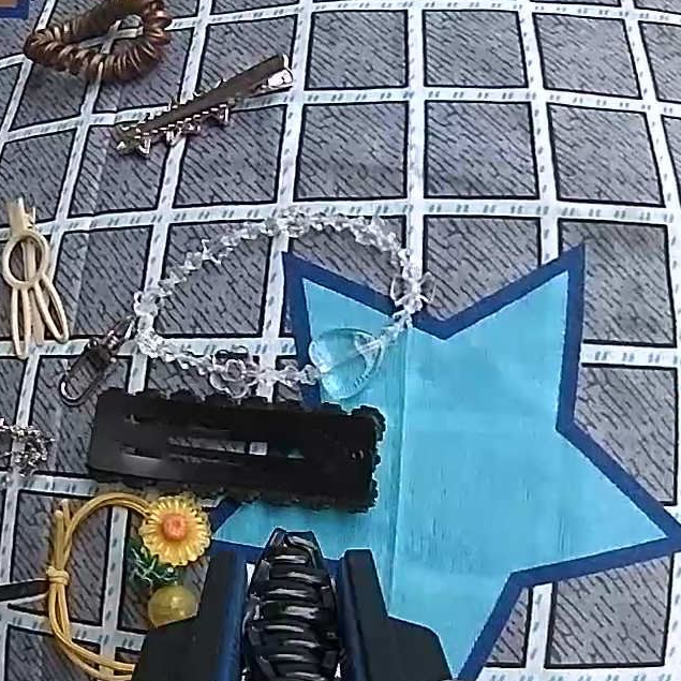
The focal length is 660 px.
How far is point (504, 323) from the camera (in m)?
0.173
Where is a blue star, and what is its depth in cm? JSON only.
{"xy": [476, 428], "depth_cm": 16.9}
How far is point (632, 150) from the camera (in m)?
0.172
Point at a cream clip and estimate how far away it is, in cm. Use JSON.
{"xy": [31, 278], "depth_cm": 20.5}
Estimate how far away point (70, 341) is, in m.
0.201
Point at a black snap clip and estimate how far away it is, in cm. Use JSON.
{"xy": [235, 444], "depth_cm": 17.7}
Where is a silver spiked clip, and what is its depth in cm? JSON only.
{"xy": [197, 106], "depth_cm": 20.1}
